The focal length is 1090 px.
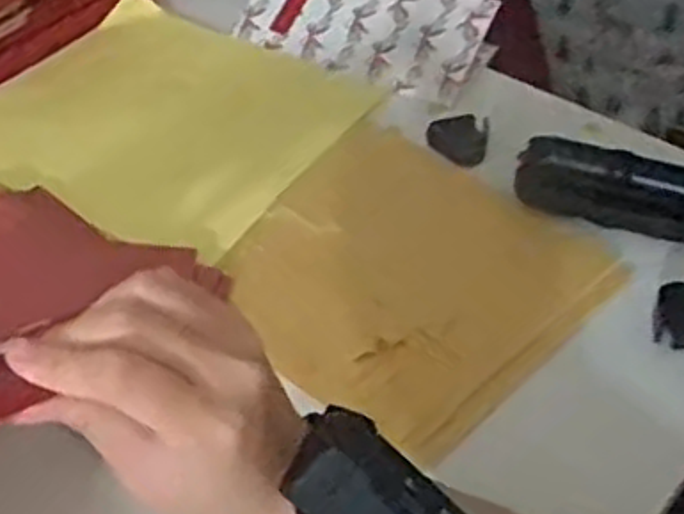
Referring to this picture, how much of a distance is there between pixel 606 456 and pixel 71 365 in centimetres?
27.5

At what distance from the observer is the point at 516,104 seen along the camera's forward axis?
2.371ft

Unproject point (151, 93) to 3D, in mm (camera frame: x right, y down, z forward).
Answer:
(-128, -110, 728)

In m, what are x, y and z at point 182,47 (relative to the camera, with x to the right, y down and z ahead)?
(-0.114, -0.150, 0.774)

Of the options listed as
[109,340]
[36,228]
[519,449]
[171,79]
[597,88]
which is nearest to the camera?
[109,340]

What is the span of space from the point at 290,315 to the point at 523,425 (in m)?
0.131

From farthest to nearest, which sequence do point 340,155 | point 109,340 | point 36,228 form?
point 340,155
point 36,228
point 109,340

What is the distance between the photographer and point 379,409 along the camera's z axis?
519mm

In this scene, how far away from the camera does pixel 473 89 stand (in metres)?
0.733

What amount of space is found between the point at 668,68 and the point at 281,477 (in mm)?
1281

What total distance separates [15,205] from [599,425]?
13.28 inches

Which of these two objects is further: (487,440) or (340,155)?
(340,155)

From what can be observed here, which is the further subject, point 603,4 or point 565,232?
point 603,4

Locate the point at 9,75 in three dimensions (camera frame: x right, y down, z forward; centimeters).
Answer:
(-22.4, -12.2, 72.5)

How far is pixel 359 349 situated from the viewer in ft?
1.791

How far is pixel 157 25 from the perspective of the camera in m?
0.790

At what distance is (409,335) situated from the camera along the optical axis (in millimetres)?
554

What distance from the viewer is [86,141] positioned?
0.683 m

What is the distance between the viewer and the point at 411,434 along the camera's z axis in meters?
0.513

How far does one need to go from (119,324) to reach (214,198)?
0.300 m

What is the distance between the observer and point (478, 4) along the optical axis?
2.453ft

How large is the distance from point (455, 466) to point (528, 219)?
187 millimetres
